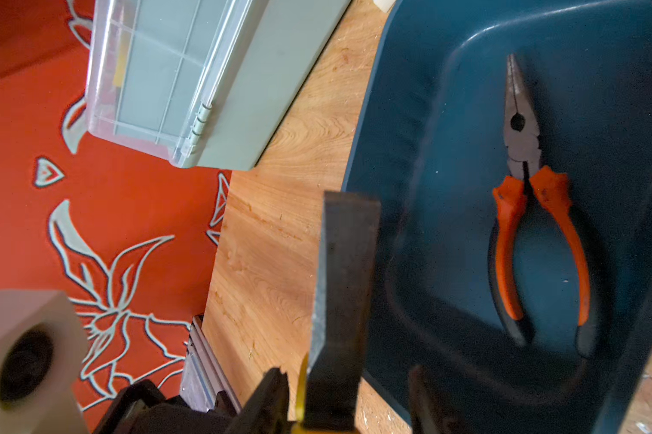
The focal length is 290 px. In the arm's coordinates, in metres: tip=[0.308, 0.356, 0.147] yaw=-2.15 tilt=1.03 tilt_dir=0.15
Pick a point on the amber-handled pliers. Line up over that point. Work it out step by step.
Amber-handled pliers: at (548, 183)
Going straight down, the gripper lands at: (503, 341)
Gap right in the picture ≈ 0.040 m
Gap up in the picture ≈ 0.081 m
Picture right, in the arm's axes = (cos(yaw), sin(yaw)) = (cos(-2.15), sin(-2.15)) = (-0.547, -0.837)
Picture up, in the arm's axes = (-sin(yaw), cos(yaw)) = (0.837, -0.547)
Move = gap right · picture right + gap up · picture up = 0.040 · (-0.547, -0.837) + 0.081 · (0.837, -0.547) = (0.046, -0.078) m
New position = tip + move = (0.308, 0.356) + (0.046, -0.078) = (0.354, 0.278) m
Length of the move = √(0.046² + (-0.078)²) = 0.091 m
Lined up before moving (within 0.02 m)? 0.091 ≥ 0.02, so no
